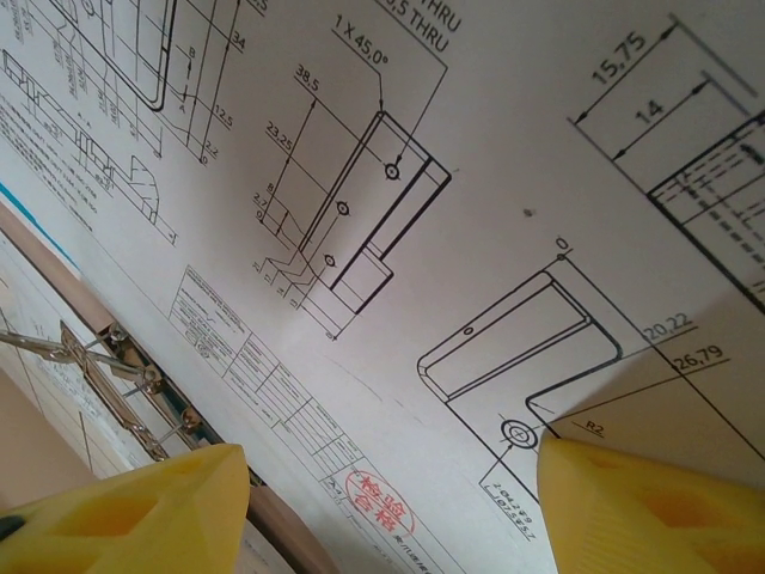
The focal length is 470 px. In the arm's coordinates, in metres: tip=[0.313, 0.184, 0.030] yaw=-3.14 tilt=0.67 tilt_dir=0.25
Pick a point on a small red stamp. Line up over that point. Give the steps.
Small red stamp: pixel (375, 499)
Going straight down, the gripper lands at: (434, 416)
Gap right in the image: about -0.017 m
Gap up in the image: about -0.047 m
Image right, in the arm's axes = (cos(yaw), sin(yaw)) = (cos(-3.14), sin(-3.14)) = (-1.000, -0.002)
Image up, in the arm's axes = (-sin(yaw), cos(yaw)) = (0.002, -1.000)
Move = gap right * image right + gap up * image up = -0.017 * (-1.000, -0.002) + (-0.047) * (0.002, -1.000) = (0.017, 0.047) m
Target = tip + move = (0.313, 0.184) + (0.017, 0.047) = (0.330, 0.231) m
Length of the move = sqrt(0.017^2 + 0.047^2) = 0.050 m
Lined up before the move (within 0.02 m)? 0.050 >= 0.02, so no
